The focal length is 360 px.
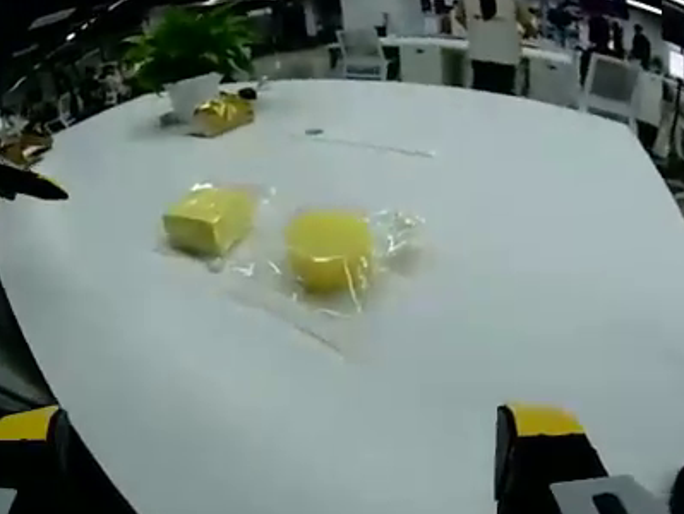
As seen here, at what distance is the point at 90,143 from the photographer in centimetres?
98.4

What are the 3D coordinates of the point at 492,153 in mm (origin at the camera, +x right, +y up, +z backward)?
(258, 170, -556)

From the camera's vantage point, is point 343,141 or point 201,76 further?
point 201,76

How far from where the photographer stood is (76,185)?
63.5 cm

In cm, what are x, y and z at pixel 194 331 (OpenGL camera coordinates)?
(-12.3, -6.4, -28.3)

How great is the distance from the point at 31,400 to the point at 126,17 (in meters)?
5.83

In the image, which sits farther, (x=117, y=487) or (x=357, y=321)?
(x=357, y=321)

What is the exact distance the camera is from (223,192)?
15.87 inches

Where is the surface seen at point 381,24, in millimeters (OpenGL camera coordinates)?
(711, 3369, -4522)

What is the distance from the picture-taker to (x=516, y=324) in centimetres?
26.7

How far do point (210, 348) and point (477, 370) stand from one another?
20.4 centimetres

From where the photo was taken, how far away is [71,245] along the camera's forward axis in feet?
1.37

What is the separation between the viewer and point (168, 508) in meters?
0.16

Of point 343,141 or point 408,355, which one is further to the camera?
point 343,141

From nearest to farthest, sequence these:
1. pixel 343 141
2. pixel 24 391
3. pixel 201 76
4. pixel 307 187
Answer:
pixel 24 391, pixel 307 187, pixel 343 141, pixel 201 76

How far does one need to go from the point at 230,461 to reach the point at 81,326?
0.22 metres

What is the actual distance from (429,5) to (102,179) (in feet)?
18.69

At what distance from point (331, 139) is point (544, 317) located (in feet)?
1.63

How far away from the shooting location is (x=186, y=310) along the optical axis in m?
0.30

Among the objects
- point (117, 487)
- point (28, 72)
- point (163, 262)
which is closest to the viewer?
point (117, 487)

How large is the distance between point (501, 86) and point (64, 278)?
9.446ft

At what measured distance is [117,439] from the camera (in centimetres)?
19.5

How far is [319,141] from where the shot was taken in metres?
0.65
